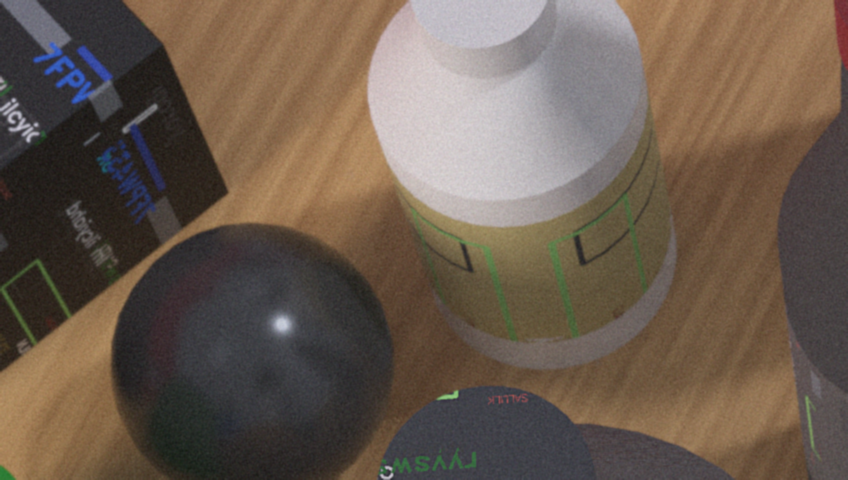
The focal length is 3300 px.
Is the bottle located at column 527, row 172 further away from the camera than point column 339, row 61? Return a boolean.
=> False
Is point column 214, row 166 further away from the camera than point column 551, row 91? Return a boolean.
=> True
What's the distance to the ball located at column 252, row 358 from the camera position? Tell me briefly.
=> It's 74.1 centimeters away.
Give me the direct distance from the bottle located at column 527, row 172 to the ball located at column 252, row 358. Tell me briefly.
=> They're about 7.7 centimeters apart.
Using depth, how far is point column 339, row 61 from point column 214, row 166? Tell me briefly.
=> I get 4.9 centimeters.
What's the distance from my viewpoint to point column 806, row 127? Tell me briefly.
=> Roughly 81.8 centimeters from the viewpoint.
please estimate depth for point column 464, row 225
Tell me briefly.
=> The depth is 73.7 centimeters.
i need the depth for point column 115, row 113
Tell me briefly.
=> It's about 77.6 centimeters away.
